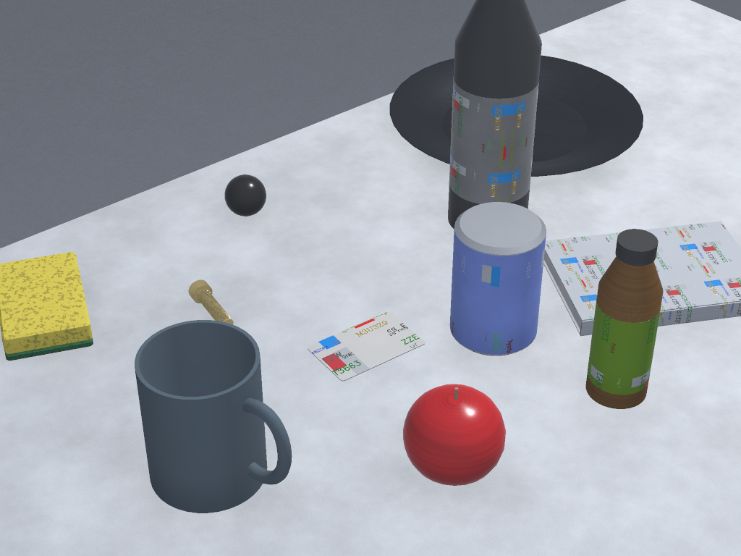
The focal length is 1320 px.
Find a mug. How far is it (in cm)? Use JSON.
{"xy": [211, 430], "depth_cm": 91.3}
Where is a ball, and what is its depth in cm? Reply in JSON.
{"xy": [245, 195], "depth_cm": 124.6}
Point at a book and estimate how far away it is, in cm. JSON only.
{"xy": [681, 264], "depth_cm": 118.0}
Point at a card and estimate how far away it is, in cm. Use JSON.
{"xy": [365, 346], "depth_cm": 111.2}
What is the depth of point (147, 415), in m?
0.93
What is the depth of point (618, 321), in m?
1.00
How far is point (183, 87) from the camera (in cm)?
312.7
